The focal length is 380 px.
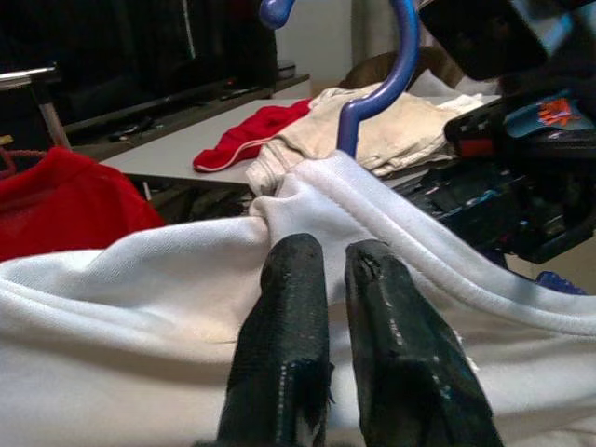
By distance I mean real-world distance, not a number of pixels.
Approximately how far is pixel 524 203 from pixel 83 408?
168mm

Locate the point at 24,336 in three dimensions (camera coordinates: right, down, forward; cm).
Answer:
(-8.5, 3.4, 11.5)

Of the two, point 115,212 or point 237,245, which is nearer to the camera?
point 237,245

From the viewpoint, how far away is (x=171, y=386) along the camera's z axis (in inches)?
4.96

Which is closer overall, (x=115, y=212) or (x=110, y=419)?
(x=110, y=419)

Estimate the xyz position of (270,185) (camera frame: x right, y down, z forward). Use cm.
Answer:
(-4.2, -5.5, 50.5)

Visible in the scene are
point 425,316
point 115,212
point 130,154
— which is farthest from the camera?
point 130,154

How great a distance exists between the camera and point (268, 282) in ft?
0.256

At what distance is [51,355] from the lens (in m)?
0.119

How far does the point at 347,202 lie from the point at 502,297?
0.062 m

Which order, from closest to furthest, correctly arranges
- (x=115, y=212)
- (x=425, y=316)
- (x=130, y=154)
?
(x=425, y=316)
(x=115, y=212)
(x=130, y=154)

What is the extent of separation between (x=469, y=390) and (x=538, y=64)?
0.109m

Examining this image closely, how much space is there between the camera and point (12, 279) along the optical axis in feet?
0.370

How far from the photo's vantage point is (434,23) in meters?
0.131

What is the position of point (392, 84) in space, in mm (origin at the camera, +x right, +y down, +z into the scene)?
(30, -47, 123)

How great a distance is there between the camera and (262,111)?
852mm

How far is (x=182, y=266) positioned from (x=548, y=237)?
13.2 centimetres

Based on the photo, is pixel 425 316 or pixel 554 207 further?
pixel 554 207

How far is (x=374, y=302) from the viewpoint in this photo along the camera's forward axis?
0.070 meters

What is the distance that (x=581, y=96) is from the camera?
5.15 inches

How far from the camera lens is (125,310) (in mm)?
119

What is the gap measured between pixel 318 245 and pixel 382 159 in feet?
1.627

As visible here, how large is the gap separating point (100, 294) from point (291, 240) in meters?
0.066
